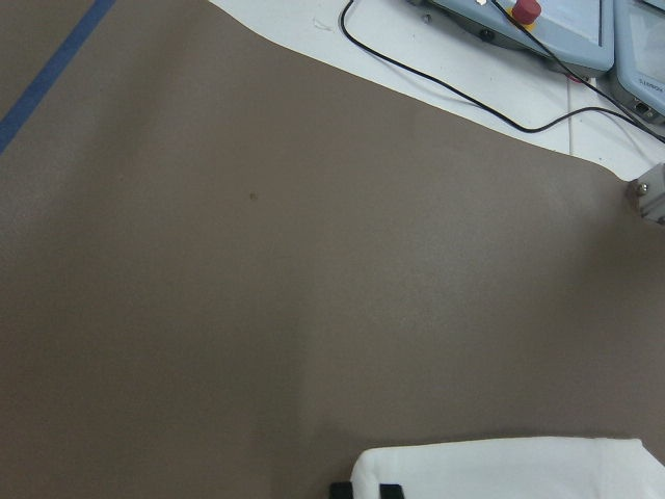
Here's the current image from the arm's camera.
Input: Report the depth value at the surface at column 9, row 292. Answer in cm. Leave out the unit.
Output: 20.1
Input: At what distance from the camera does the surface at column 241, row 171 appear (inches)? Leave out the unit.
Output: 10.2
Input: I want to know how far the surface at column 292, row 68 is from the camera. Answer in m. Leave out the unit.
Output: 0.305
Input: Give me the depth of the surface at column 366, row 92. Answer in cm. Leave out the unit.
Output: 31.3
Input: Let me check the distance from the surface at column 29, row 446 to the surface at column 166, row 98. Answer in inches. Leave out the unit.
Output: 7.2
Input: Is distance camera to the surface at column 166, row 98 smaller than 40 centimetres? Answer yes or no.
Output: Yes
